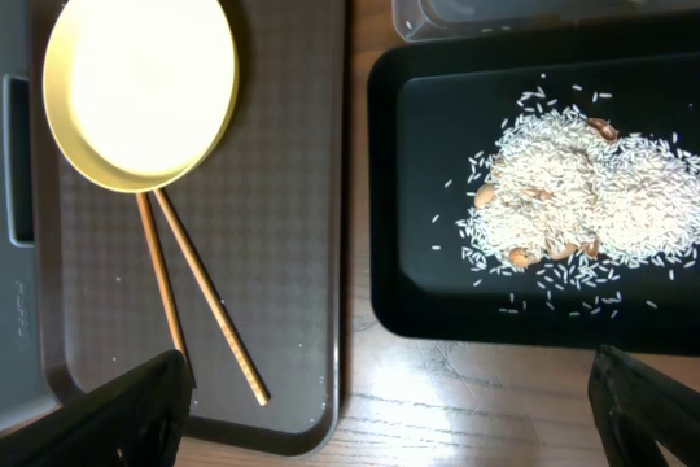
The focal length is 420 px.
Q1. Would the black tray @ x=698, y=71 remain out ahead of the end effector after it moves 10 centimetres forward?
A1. yes

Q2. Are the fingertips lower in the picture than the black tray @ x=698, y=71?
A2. yes

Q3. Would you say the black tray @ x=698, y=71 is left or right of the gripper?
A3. right

